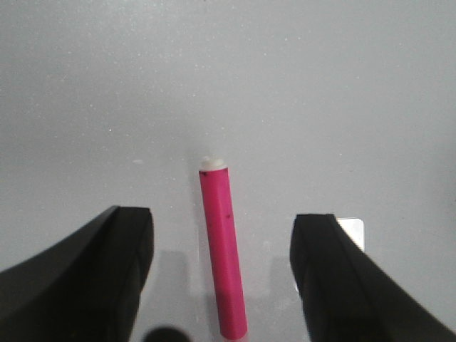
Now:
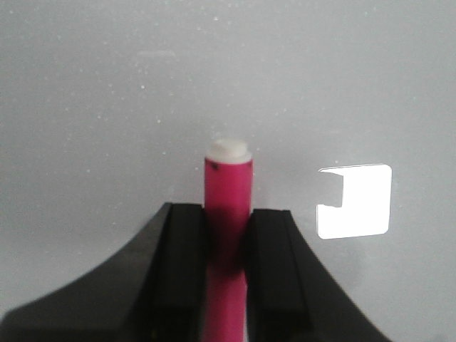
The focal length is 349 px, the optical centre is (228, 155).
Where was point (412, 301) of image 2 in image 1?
hidden
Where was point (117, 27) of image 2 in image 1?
[152, 99]
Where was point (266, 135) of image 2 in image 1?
[235, 163]
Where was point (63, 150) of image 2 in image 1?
[113, 168]
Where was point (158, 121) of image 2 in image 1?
[172, 153]
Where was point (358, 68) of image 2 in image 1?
[288, 126]
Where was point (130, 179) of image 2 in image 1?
[152, 188]
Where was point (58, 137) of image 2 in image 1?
[111, 160]
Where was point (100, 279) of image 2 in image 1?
on the gripper
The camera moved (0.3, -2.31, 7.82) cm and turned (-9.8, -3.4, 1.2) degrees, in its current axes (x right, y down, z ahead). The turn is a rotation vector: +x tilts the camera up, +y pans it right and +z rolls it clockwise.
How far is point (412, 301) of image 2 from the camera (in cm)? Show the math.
Match in image 1: hidden, so can't triangulate
Depth ≈ 13.8 cm
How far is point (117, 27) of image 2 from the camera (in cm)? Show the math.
Match in image 1: (152, 99)
Lens distortion: small
With the camera's turn undone = (152, 99) rotated by (9.8, 3.4, -1.2) degrees = (169, 38)
Parallax in x = 169 - 117 = 52 px
Pixels from centre = 169 - 228 = -59 px
Depth = (focal length · move right - pixels from centre · move ahead) / parallax = (349 · 0.3 - (-59) · 7.82) / 52 = (104.7 - (-461.38)) / 52 = 566.08 / 52 = 10.9 cm
